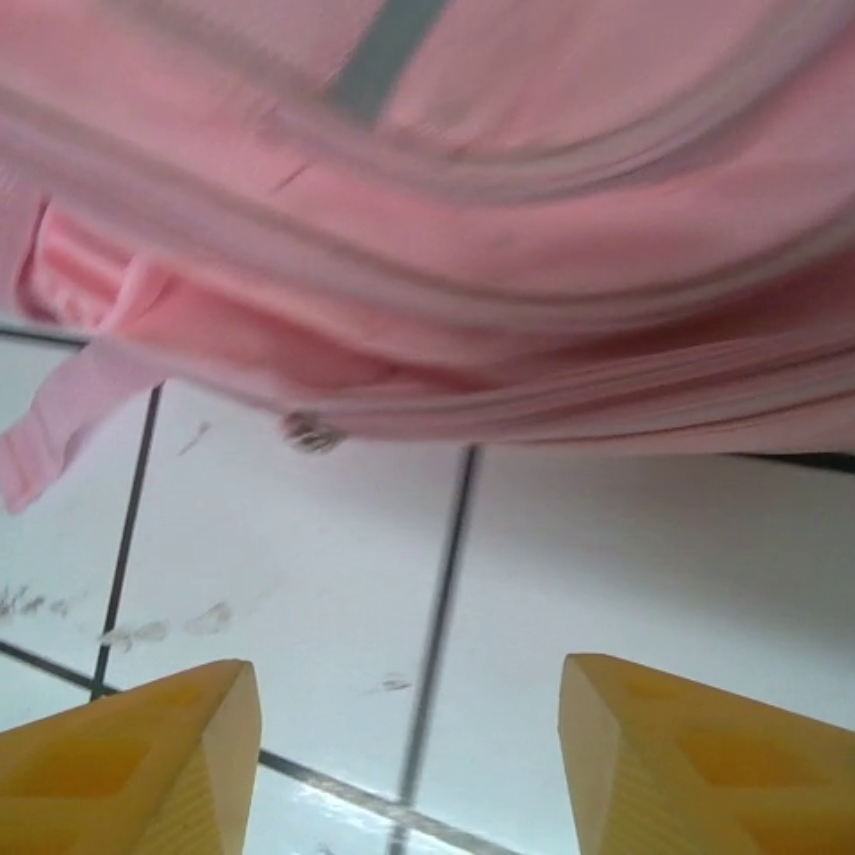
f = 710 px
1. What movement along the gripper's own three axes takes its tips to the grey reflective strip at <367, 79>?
0.6 cm to the left, 7.3 cm up, 5.4 cm forward
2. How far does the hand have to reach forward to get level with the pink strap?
13.5 cm
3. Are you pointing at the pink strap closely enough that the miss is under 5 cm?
no
